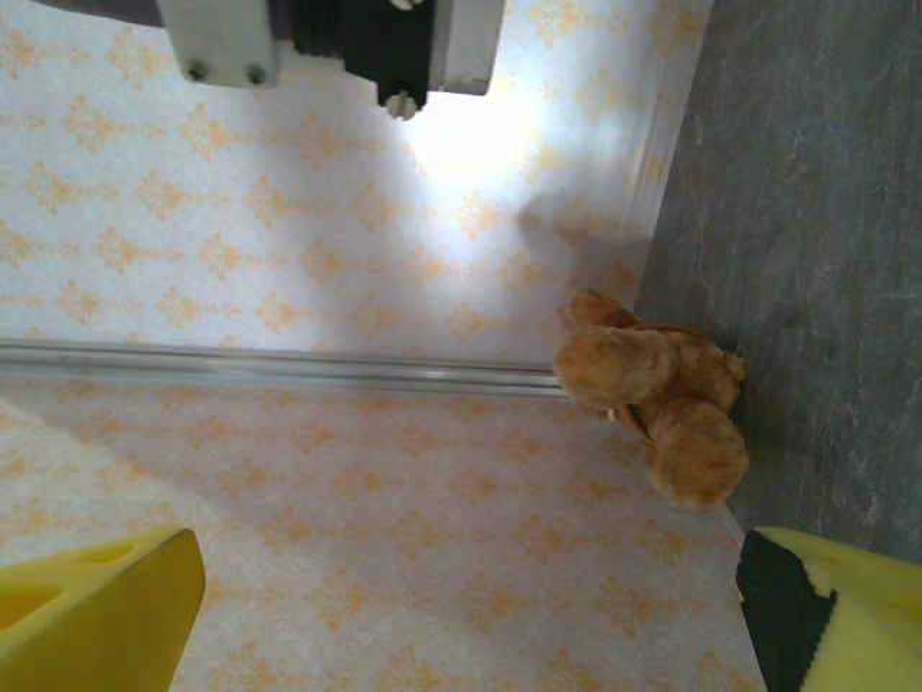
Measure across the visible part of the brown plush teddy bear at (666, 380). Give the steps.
Physical size ≈ 11.0 cm
Endpoints: (622, 421), (710, 341)
Apparent size = sqrt((710 - 622)^2 + (421 - 341)^2) = 119 px
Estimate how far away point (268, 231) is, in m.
0.678
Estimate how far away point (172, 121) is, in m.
0.613
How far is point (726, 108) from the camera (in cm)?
53.3
